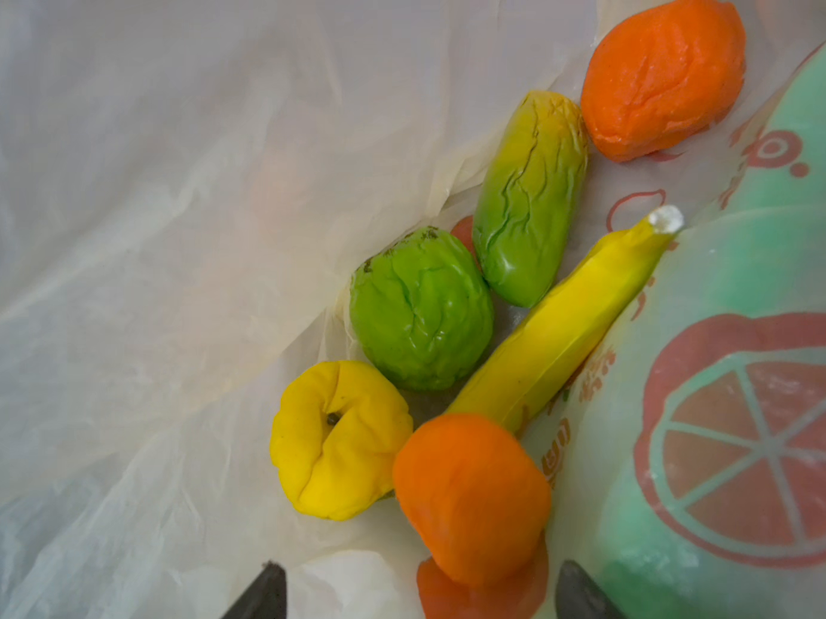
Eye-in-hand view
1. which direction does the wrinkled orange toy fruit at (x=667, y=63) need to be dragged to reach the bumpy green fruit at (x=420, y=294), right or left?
left
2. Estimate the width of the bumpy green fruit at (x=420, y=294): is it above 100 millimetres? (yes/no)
No.
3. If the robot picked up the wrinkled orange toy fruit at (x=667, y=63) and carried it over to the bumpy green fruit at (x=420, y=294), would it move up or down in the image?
down
